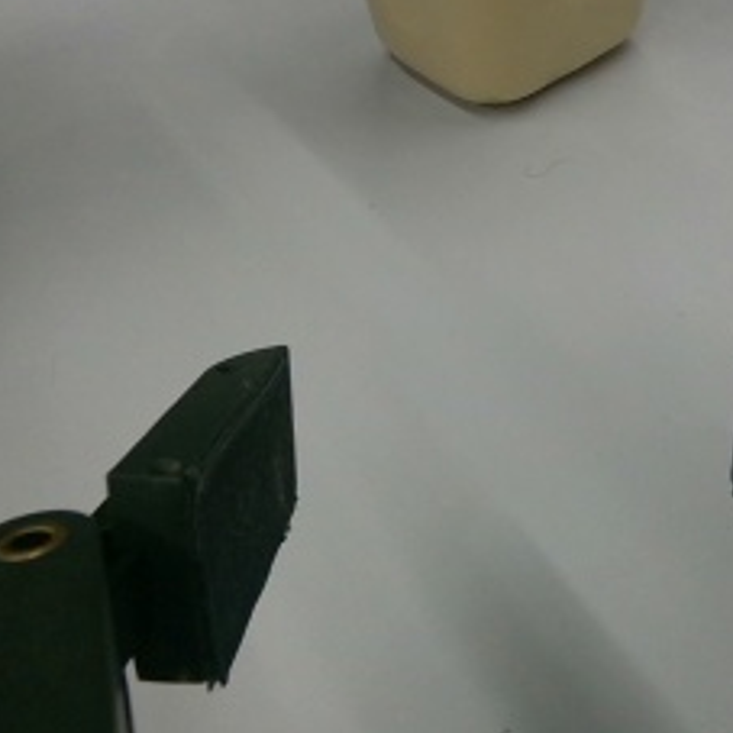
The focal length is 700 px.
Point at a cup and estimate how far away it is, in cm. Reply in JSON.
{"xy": [505, 20], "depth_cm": 21.8}
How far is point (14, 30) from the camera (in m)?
0.358
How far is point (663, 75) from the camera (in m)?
0.250
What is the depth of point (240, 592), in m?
0.077
